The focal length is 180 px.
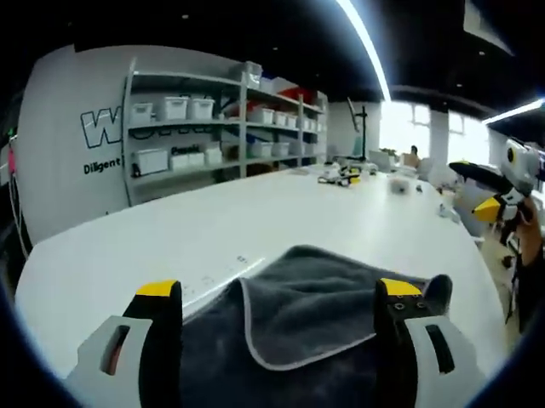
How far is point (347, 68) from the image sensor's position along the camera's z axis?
2877mm

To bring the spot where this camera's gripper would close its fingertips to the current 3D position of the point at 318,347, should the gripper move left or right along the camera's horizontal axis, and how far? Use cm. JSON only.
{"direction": "right", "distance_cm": 5.2}

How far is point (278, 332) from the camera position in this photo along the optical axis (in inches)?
6.82

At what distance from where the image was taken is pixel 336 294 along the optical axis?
0.23m

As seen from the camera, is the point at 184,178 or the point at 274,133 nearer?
the point at 184,178

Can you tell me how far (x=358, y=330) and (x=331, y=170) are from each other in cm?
91.8

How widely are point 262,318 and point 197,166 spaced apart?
230.2cm

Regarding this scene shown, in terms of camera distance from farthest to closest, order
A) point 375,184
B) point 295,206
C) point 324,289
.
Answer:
point 375,184 > point 295,206 > point 324,289

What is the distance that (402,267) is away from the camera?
284 millimetres

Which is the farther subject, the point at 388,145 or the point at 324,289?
the point at 388,145

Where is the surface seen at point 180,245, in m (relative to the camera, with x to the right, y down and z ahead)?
(-0.220, 0.098, 0.372)

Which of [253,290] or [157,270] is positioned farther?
[157,270]

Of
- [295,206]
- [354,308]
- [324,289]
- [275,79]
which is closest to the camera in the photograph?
[354,308]

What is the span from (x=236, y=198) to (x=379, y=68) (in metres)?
3.52

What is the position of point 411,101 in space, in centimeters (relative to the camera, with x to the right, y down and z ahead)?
(399.2, -298.5, 350.6)

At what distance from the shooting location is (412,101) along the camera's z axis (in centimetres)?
348.8

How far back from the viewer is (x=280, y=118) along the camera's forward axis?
2.88m

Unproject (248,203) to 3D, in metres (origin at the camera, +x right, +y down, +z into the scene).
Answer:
(-0.099, 0.001, 0.651)

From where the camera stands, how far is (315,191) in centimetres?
81.4

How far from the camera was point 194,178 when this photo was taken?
2558mm

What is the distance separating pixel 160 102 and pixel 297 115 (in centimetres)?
294.3

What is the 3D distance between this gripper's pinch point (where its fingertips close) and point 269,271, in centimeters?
19.1

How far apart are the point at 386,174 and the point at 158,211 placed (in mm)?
1703

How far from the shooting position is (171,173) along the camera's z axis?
1.75 meters

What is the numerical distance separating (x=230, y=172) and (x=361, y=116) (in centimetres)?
221.1

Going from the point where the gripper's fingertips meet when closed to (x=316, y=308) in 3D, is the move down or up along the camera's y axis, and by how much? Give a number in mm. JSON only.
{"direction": "down", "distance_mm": 90}

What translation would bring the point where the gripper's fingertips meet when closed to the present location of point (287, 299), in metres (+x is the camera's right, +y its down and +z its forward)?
(0.019, 0.083, 0.100)
